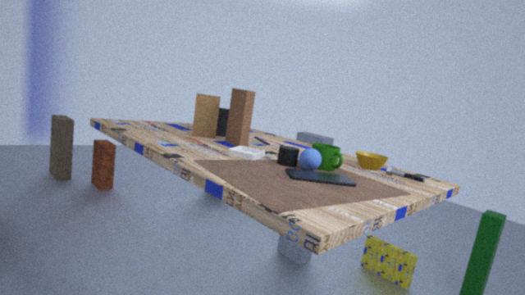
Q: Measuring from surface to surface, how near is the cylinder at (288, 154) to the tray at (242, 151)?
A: Roughly 5 centimetres
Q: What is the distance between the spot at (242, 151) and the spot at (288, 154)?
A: Roughly 16 centimetres
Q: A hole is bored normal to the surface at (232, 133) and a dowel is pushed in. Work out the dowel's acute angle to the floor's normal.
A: Roughly 90°
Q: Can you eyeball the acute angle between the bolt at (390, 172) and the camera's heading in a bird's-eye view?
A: Roughly 49°
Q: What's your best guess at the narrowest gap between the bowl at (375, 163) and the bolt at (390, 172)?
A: Roughly 2 centimetres
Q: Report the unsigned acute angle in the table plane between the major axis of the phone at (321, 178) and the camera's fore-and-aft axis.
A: Roughly 83°
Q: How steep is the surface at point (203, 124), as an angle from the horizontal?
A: Roughly 90°
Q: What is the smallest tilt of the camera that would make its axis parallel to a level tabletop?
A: Roughly 9°
